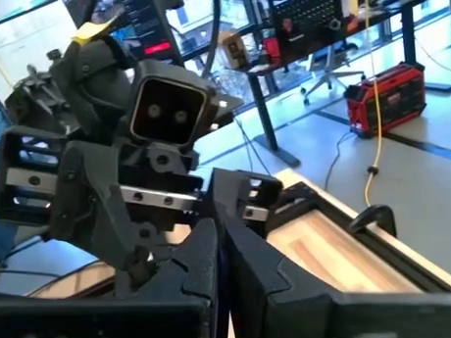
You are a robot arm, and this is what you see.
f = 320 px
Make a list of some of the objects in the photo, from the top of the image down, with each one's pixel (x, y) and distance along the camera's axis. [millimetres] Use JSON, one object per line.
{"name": "computer monitor", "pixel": [142, 26], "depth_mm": 871}
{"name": "cardboard box", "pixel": [232, 53], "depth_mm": 2415}
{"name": "office chair", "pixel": [335, 55], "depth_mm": 3064}
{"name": "red toolbox", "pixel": [401, 89], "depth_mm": 2174}

